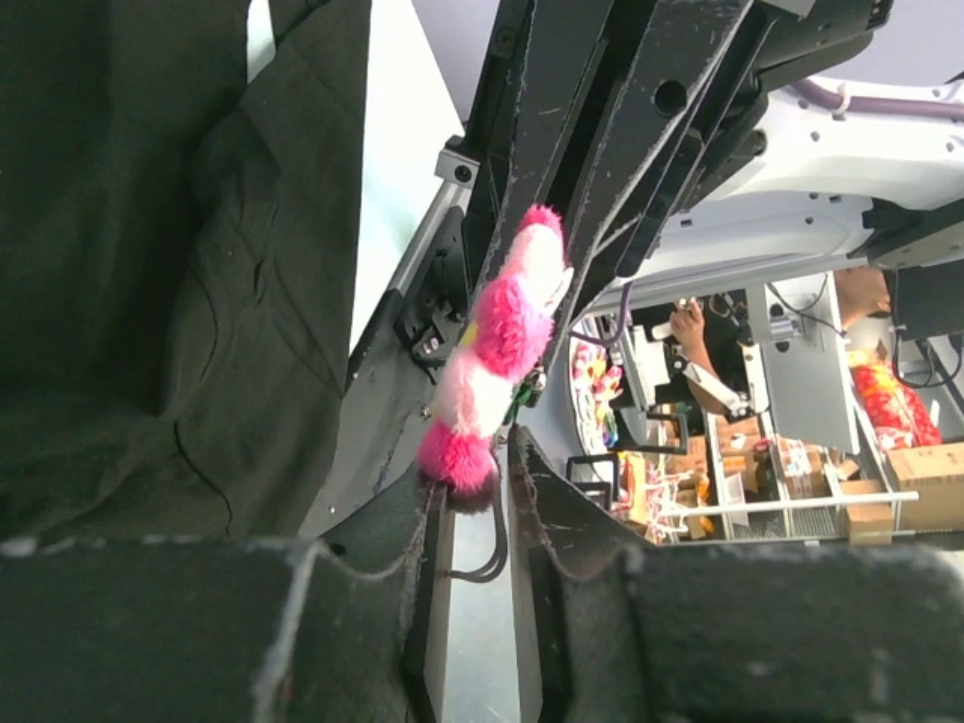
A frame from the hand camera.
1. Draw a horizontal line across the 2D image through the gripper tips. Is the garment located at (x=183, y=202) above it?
Yes.
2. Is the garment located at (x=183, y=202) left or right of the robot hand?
From the hand's current position, the garment located at (x=183, y=202) is to the left.
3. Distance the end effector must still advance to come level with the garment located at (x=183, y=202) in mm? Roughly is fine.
The forward distance from the fingertips along the tool axis to the garment located at (x=183, y=202) is 152 mm.
